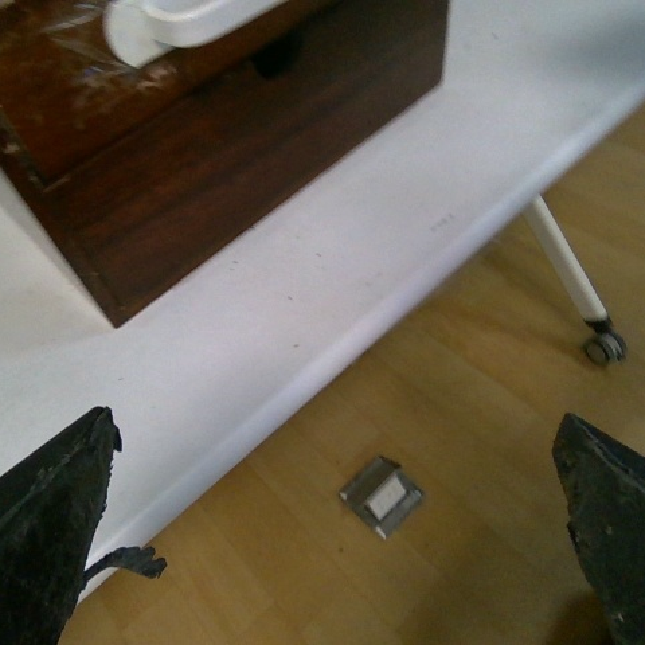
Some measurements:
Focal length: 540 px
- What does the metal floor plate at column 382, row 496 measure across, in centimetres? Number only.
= 12
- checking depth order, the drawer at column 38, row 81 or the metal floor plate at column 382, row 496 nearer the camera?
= drawer
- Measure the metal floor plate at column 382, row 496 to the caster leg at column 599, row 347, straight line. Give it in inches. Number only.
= 23
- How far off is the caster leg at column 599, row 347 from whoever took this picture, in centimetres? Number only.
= 115
